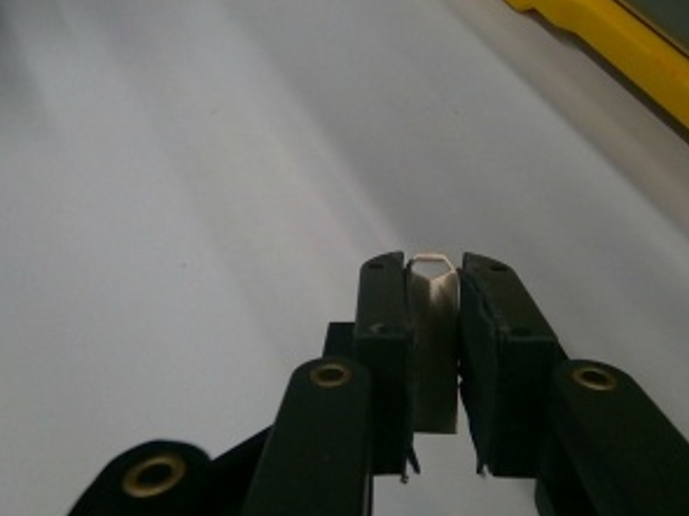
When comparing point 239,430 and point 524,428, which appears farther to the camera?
point 239,430

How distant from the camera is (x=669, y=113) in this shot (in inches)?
7.99

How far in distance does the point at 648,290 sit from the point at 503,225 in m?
0.055

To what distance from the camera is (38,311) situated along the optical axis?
0.619ft

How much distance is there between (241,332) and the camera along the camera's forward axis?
17.8 centimetres

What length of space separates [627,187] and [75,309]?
210 millimetres

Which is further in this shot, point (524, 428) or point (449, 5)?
point (449, 5)

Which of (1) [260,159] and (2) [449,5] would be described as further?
(2) [449,5]

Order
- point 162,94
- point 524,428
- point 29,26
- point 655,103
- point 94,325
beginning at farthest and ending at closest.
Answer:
point 29,26 > point 162,94 > point 655,103 > point 94,325 > point 524,428

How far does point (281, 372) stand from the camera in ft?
0.557

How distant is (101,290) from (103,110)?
0.089m

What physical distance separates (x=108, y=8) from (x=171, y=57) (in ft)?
0.176

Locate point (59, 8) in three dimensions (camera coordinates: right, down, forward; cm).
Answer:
(-14.3, -12.6, 26.6)

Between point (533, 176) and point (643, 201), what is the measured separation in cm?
4.2

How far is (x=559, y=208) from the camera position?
0.187 m

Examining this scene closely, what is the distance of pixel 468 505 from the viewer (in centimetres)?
14.7

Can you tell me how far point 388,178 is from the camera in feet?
0.658

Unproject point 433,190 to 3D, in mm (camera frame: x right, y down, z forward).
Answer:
(35, -26, 196)

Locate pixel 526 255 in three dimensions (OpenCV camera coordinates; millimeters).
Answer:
(66, -1, 180)

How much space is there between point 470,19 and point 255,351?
0.598ft

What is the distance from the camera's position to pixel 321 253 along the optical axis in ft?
0.618

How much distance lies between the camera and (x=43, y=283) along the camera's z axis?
0.194 meters

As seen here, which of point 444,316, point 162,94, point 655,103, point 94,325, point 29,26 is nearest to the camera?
point 444,316
